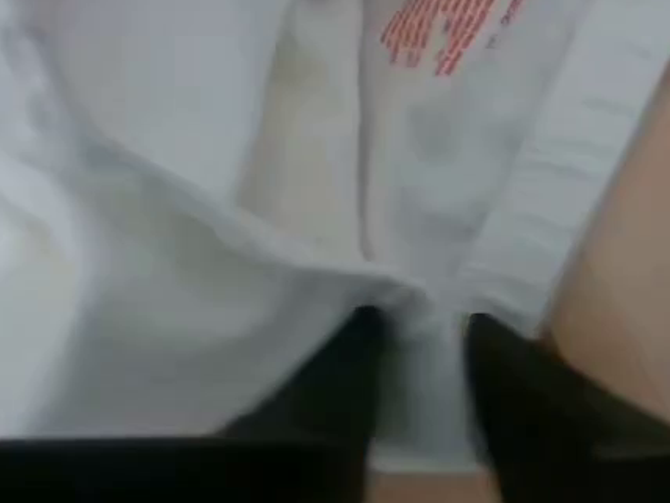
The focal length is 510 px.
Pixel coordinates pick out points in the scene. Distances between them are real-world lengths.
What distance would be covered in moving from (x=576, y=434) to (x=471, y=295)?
0.055 metres

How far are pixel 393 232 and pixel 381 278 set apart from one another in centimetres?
1.2

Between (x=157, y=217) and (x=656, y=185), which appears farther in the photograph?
(x=157, y=217)

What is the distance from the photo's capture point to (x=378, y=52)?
12.8 centimetres

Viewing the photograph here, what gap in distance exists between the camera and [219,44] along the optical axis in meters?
0.138

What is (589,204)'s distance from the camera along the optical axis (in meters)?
0.106

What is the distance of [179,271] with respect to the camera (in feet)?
0.440

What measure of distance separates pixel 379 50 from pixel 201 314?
0.264 feet

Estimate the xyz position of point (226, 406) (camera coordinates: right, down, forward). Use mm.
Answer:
(-27, 39, 130)

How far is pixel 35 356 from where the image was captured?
5.68 inches

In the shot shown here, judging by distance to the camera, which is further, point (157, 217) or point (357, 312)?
point (157, 217)

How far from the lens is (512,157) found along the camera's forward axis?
114mm

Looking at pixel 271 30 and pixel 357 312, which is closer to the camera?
pixel 357 312

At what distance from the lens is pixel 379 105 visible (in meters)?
0.126

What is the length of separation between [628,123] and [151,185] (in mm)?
118

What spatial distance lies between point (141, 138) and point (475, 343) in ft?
0.339

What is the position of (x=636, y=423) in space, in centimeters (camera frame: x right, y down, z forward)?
(3.7, 2.1, 5.9)

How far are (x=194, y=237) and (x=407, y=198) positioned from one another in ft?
0.185

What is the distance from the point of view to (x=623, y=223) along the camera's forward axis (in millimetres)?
104

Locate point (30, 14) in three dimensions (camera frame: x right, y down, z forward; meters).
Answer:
(-0.091, -0.071, 0.158)

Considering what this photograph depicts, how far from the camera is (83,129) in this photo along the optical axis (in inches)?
5.67
